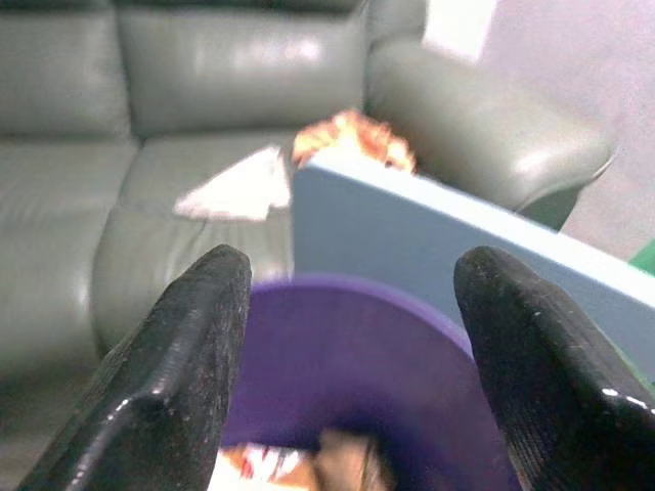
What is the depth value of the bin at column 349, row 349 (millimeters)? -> 389 mm, roughly.
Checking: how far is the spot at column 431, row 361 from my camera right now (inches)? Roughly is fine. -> Looks like 14 in.
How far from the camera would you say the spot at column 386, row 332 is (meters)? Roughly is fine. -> That's 0.36 m.
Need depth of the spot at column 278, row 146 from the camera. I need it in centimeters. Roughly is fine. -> Its depth is about 87 cm.
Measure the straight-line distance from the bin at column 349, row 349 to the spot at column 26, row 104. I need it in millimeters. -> The distance is about 872 mm.
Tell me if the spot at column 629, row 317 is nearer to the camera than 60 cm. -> Yes
